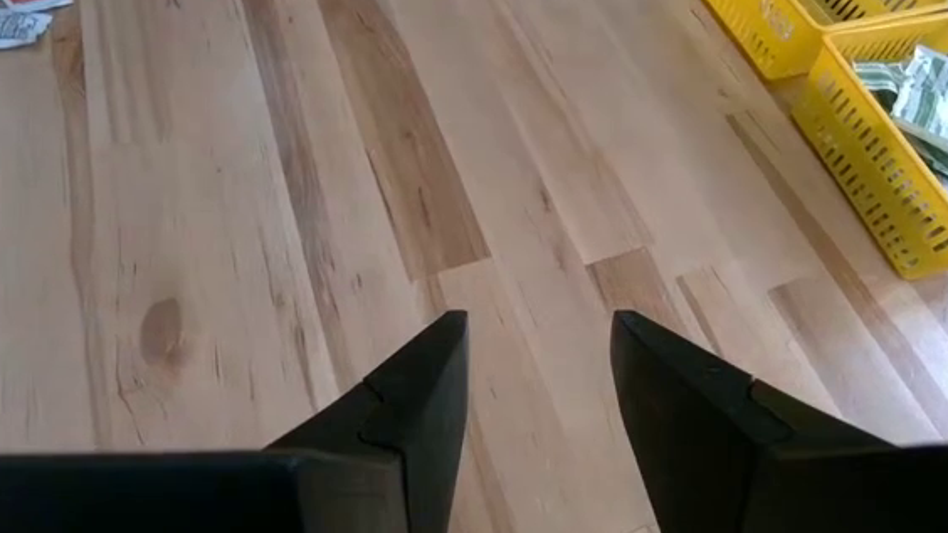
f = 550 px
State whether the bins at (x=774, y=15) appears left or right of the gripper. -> right
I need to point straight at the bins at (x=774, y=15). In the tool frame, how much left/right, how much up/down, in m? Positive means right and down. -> (0.160, -0.068)
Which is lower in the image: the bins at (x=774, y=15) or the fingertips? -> the fingertips
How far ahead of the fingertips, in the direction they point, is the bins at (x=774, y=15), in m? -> 0.271
